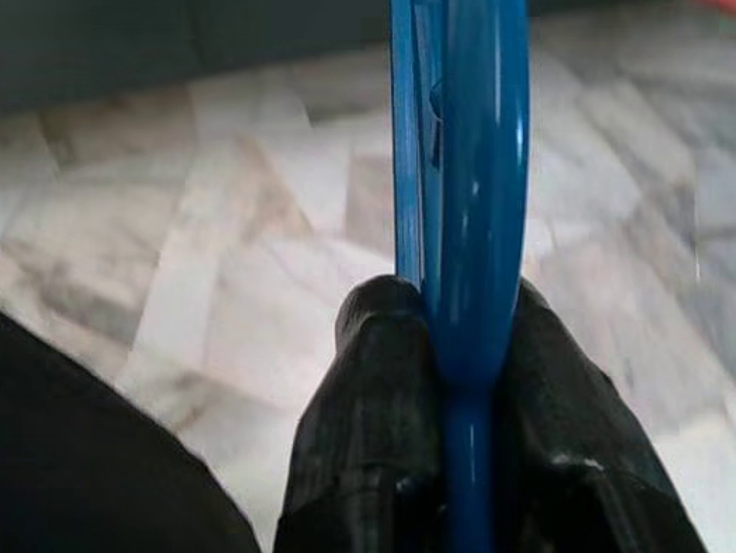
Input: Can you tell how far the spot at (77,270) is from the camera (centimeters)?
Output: around 98.0 cm
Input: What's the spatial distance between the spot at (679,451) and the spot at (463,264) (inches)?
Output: around 34.5 in
